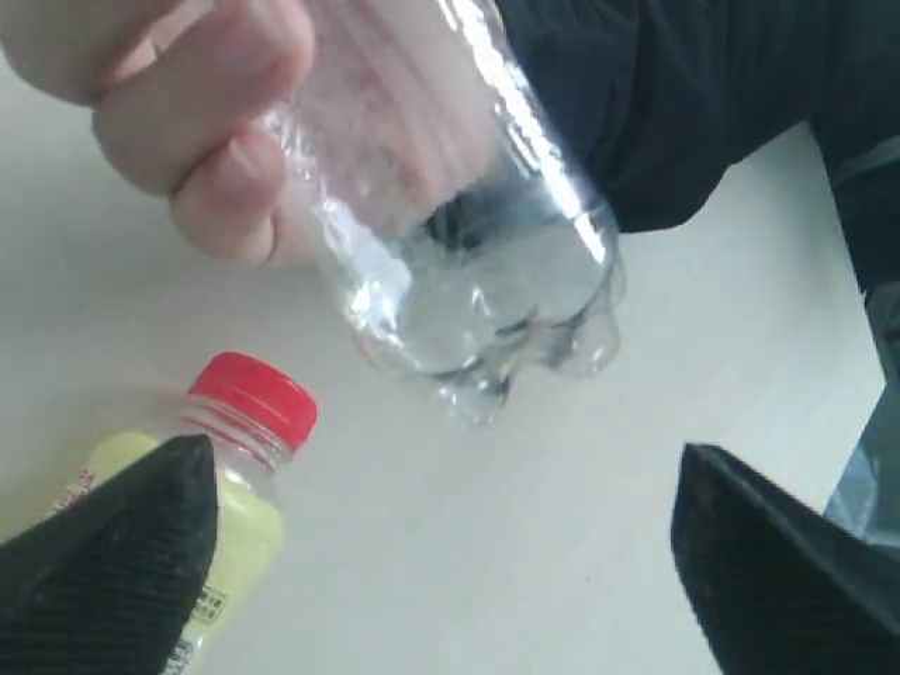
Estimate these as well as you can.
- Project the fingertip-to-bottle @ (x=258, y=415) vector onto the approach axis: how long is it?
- 9.4cm
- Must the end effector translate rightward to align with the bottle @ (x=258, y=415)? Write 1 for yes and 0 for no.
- 0
